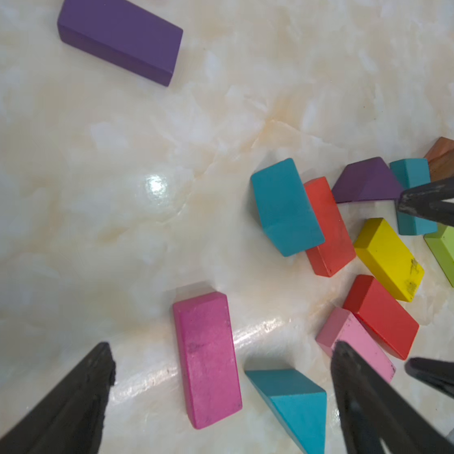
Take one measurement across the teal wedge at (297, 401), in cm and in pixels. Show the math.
Real span ≈ 2.9 cm
Endpoints: (276, 417), (319, 386)
Span in pixels = √((319 − 276)² + (417 − 386)²) = 53 px
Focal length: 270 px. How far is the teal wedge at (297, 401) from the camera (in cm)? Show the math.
Distance from the camera = focal length × real span ÷ span in pixels = 270 × 2.9 ÷ 53 = 14.8 cm
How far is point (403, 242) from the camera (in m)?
0.237
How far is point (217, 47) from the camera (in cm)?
18.4
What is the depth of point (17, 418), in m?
0.126
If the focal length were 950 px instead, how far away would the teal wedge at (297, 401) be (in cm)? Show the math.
Distance from the camera = focal length × real span ÷ span in pixels = 950 × 2.9 ÷ 53 = 52.0 cm
